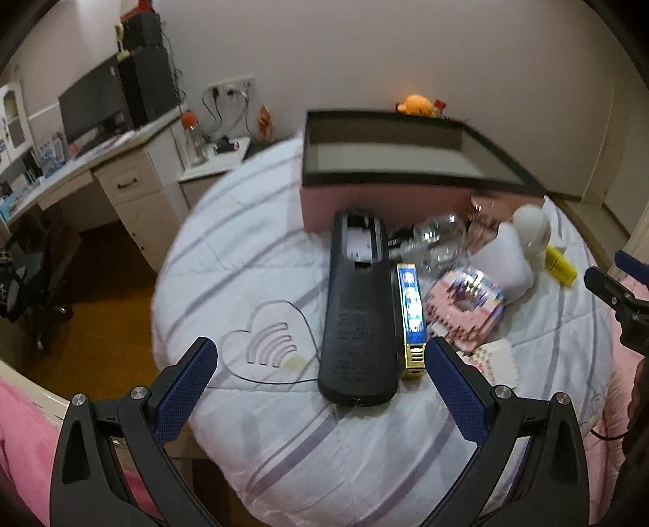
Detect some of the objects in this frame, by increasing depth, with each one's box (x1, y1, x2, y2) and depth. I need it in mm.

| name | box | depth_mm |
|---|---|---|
| black remote control | [318, 211, 399, 406] | 125 |
| clear plastic bottle | [391, 214, 466, 278] | 187 |
| pink open box | [300, 111, 545, 231] | 199 |
| clear plastic bottle | [181, 112, 208, 166] | 927 |
| white desk | [178, 137, 251, 208] | 960 |
| orange plush toy | [396, 94, 436, 117] | 970 |

